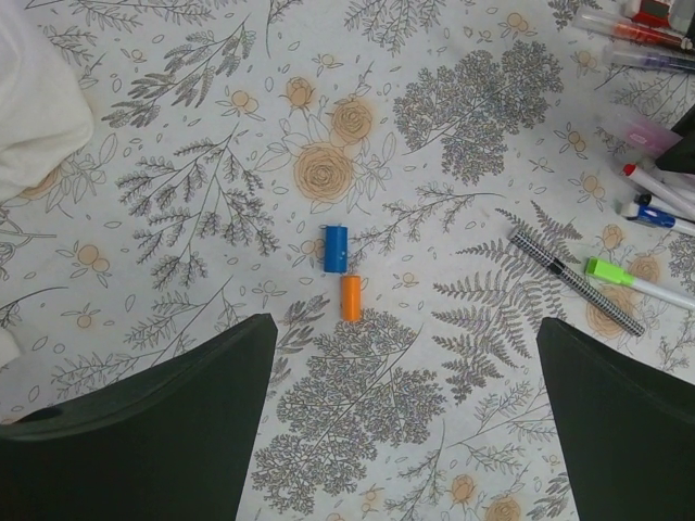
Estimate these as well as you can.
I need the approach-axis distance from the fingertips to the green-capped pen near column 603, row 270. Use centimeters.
13.7 centimeters or so.
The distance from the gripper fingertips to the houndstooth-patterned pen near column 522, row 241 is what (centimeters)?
Around 20.6 centimeters, I'd say.
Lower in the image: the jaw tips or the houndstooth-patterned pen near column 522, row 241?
In the image, the jaw tips appear lower than the houndstooth-patterned pen near column 522, row 241.
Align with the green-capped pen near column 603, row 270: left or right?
That's right.
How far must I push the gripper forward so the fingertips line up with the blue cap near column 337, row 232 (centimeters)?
Looks like 13.3 centimeters.
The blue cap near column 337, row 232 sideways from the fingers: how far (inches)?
About 1.9 inches to the left.
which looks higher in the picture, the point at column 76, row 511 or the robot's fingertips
The robot's fingertips are higher in the picture.
